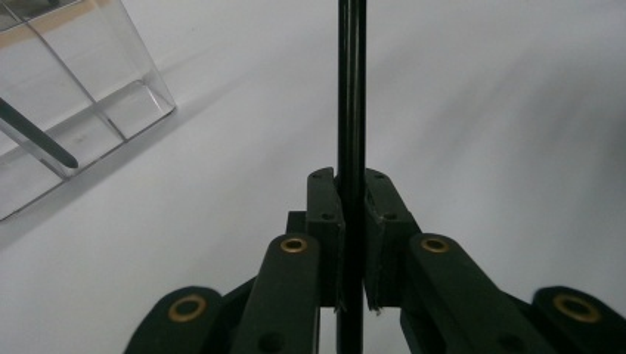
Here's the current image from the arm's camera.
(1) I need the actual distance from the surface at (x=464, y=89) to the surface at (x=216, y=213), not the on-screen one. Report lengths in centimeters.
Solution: 18.7 centimeters
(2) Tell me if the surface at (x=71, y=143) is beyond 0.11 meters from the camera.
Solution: Yes
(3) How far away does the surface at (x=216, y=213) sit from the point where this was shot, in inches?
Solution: 7.1 inches
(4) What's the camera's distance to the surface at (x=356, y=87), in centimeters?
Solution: 7.5 centimeters
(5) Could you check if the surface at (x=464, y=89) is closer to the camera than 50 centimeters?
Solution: Yes
